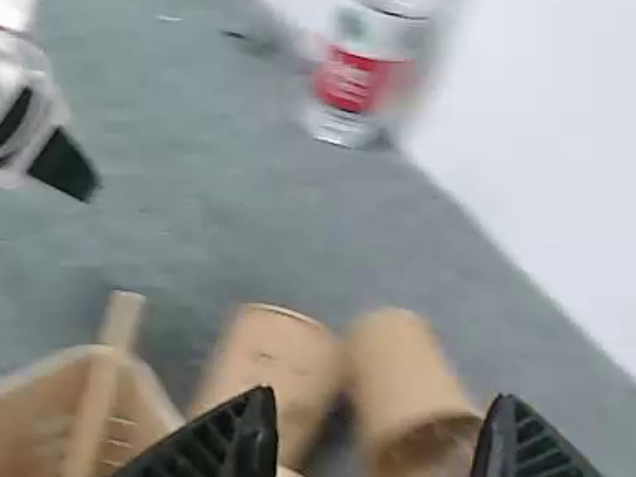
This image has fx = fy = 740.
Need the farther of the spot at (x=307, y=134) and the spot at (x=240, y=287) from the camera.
I'd go with the spot at (x=307, y=134).
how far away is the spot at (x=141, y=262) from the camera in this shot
47.2 cm from the camera.
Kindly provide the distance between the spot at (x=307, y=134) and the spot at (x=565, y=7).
Roughly 22.9 cm in a straight line.
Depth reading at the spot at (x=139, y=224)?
50.2 cm from the camera.
